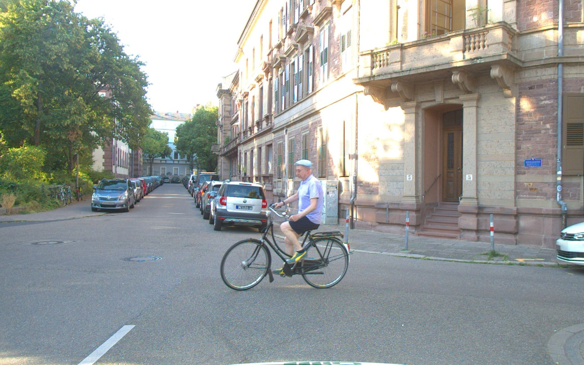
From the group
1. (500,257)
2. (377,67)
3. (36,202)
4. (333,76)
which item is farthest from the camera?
(36,202)

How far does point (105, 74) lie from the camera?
33.3 m

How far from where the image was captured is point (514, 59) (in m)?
12.7

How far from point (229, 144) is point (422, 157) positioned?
144 feet

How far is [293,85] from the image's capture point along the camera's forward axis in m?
27.2

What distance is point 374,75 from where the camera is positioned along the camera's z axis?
15112mm

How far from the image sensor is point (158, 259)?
9.40 m

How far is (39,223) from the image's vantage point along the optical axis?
17.8 meters

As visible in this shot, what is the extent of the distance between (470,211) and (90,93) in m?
25.4

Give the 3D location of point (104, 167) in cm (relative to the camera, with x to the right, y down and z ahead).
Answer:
(-2181, -133, 5569)

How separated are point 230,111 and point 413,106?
50724 mm

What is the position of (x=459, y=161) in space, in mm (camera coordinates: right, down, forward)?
(5329, -576, 16077)

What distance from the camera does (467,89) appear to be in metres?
13.9

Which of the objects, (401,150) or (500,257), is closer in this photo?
(500,257)

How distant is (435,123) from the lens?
16099mm

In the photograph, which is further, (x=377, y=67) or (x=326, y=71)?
(x=326, y=71)

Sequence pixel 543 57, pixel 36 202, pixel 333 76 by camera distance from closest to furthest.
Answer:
pixel 543 57 < pixel 333 76 < pixel 36 202

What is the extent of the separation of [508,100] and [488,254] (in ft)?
14.6

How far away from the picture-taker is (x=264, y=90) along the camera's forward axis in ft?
114

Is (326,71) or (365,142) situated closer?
(365,142)

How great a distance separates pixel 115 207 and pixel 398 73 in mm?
16142

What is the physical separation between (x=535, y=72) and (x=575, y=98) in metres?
1.19

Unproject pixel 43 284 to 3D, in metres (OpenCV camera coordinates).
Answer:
(-3.65, 1.44, 7.07)
